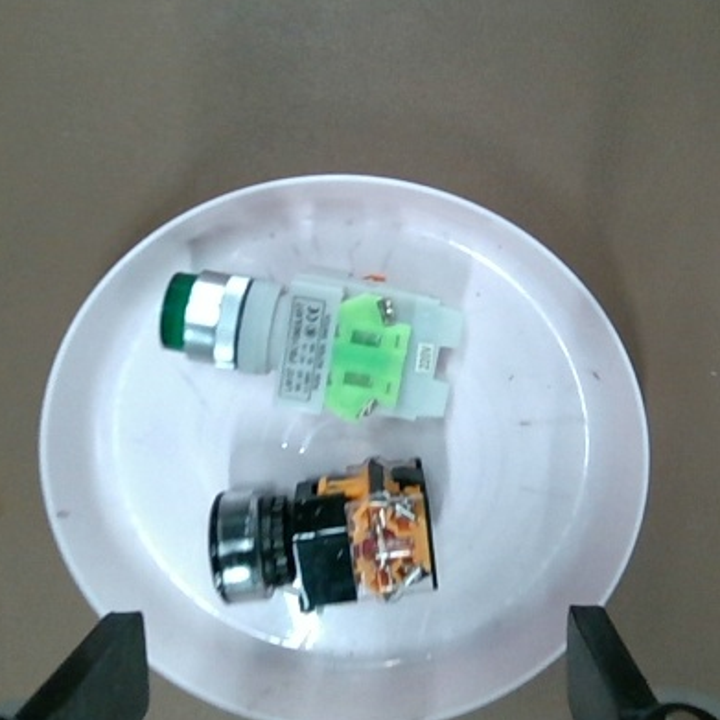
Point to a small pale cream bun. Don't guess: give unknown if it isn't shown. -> unknown
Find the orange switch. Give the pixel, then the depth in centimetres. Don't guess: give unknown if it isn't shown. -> [328, 542], 21.3 cm
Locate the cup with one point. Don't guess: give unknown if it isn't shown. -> unknown
